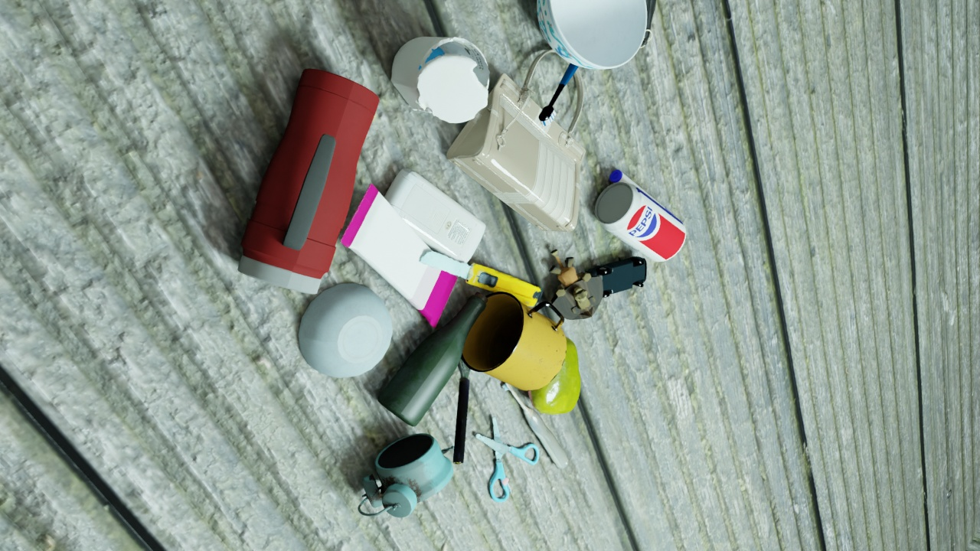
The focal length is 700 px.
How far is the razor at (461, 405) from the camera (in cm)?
83.8
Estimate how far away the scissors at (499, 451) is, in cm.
95.8
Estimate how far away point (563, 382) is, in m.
0.927
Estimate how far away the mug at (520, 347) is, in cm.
85.6
